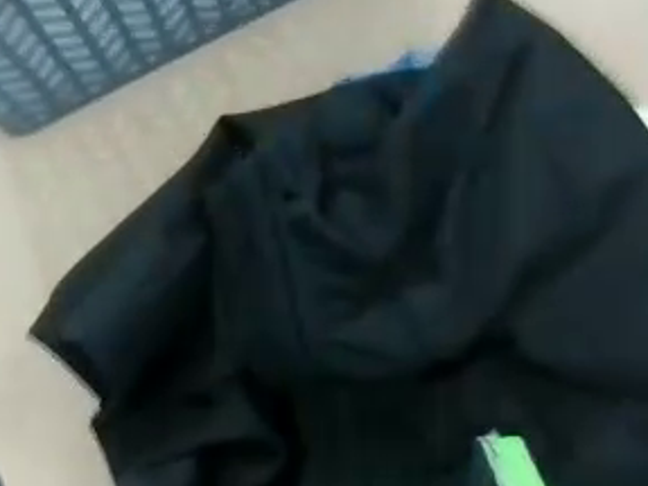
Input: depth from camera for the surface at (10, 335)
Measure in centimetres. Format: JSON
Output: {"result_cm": 39.1}
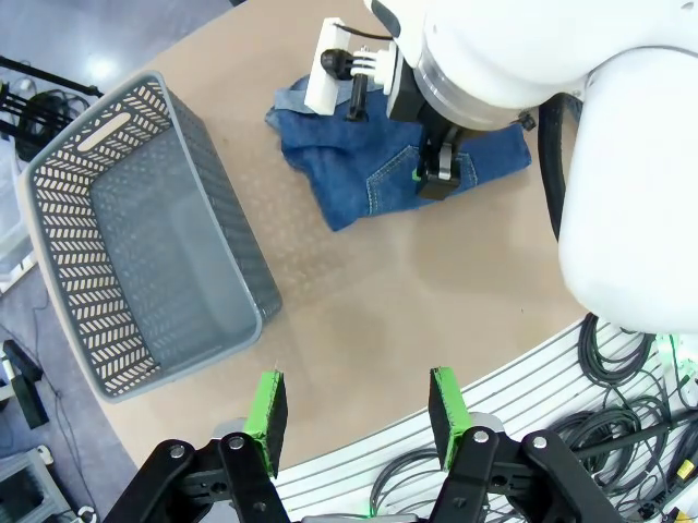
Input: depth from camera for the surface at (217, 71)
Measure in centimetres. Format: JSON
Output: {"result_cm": 46.4}
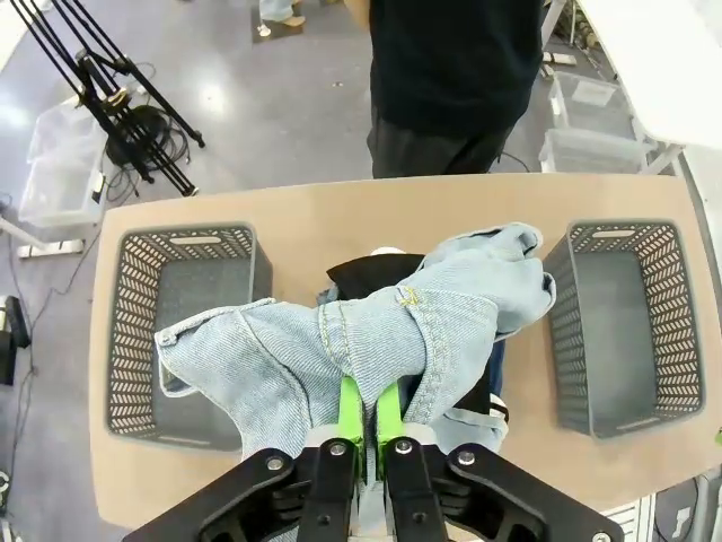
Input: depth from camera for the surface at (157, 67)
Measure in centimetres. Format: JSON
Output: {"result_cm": 195.7}
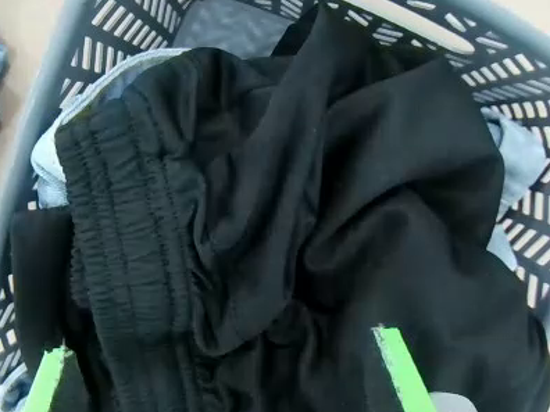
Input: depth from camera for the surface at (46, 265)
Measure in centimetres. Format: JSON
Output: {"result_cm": 17.7}
